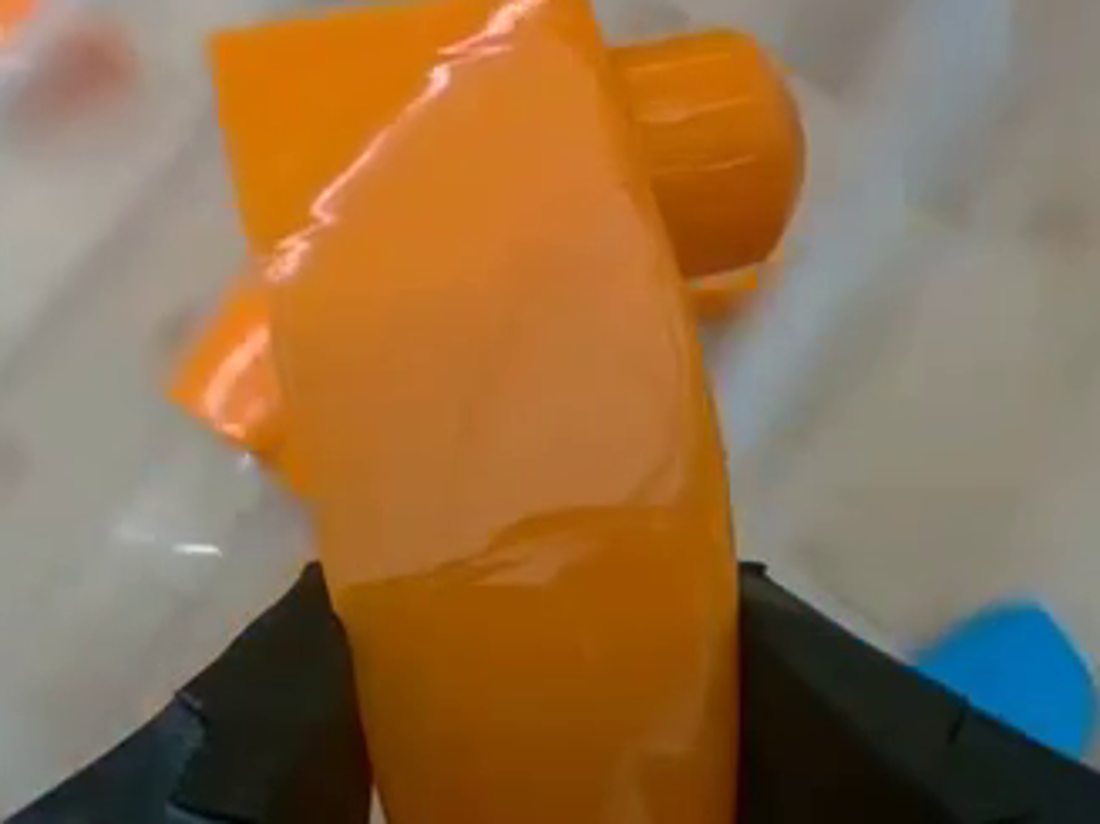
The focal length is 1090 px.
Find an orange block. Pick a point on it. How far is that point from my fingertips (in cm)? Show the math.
Where the fingertips would meet: at (544, 611), depth ≈ 11.0 cm
Orange block: at (482, 338), depth ≈ 9.2 cm
Ahead = object depth − fingertip depth = 9.2 − 11.0 = -1.8 cm
Right of the fingertips ≈ -0.7 cm
Down from the fingertips ≈ -2.6 cm
Distance = √(ahead² + right² + down²) = √((-1.8)² + (-0.7)² + (-2.6)²) = 3.2 cm
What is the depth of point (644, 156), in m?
0.104
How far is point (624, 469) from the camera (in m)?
0.090
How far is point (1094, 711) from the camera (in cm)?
29.1
